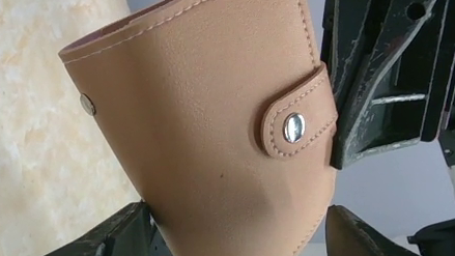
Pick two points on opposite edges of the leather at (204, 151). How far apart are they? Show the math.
Actual size ≈ 7.5 cm
Edge pixels: (134, 185), (330, 91)
Size in the image = sqrt((330 - 134)^2 + (185 - 91)^2) = 217 px
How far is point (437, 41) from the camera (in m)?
0.213
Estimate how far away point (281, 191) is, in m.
0.155
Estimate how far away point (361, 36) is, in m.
0.199
